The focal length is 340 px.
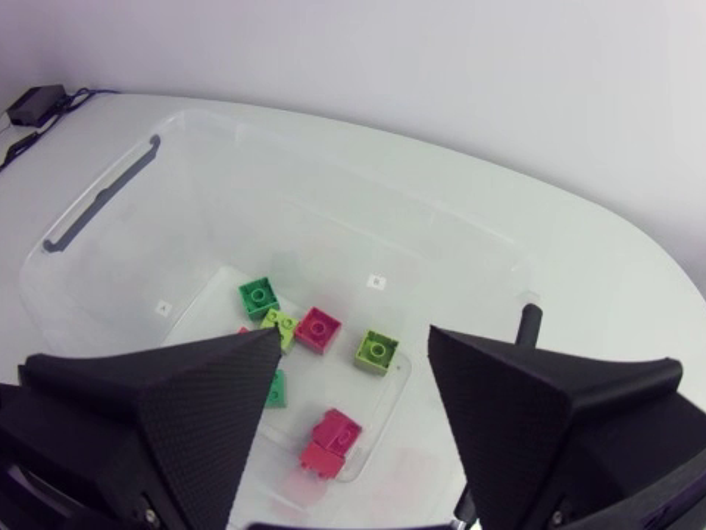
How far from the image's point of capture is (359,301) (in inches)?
10.58

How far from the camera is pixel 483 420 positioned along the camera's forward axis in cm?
7.6

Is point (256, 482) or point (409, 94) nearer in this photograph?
point (256, 482)

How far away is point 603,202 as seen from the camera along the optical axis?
1.556ft

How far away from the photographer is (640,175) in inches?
15.64

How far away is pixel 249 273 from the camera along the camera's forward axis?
1.115 ft

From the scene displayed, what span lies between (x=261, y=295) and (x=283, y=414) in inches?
4.56

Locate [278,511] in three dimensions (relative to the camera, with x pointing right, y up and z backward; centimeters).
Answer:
(-6.5, -21.4, -22.7)

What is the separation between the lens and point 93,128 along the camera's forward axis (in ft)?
1.58

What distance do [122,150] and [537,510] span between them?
2.079 ft

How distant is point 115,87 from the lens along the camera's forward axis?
0.55 m

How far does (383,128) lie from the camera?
0.51 metres

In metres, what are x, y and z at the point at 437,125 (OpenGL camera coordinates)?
(0.132, 0.216, -0.479)

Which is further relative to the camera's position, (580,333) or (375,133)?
(375,133)

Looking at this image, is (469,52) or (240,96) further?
(240,96)

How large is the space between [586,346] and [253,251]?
393 millimetres

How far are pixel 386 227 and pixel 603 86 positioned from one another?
1.362ft
